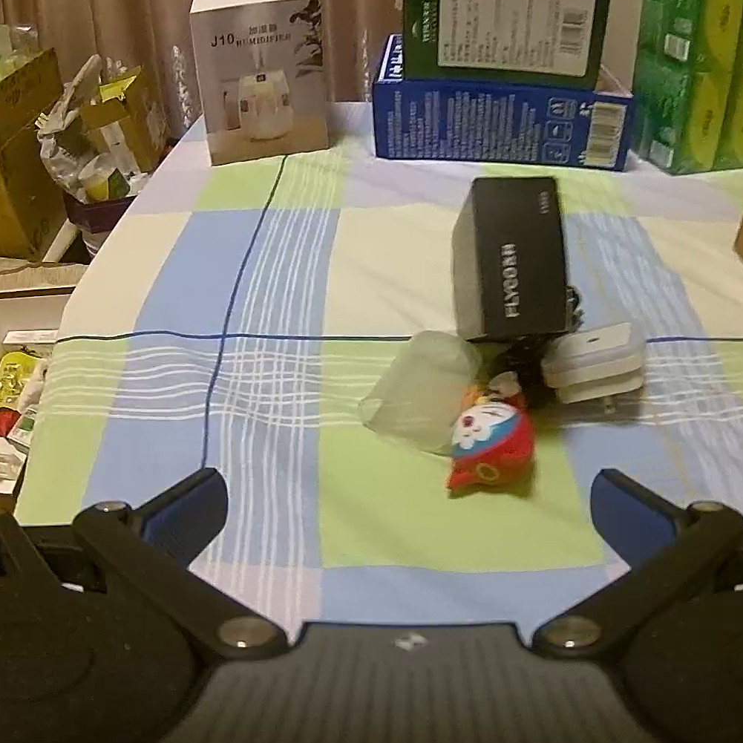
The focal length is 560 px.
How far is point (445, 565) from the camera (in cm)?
26.2
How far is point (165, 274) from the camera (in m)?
0.432
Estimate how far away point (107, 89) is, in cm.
93.3
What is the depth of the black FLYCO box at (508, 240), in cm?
27.7
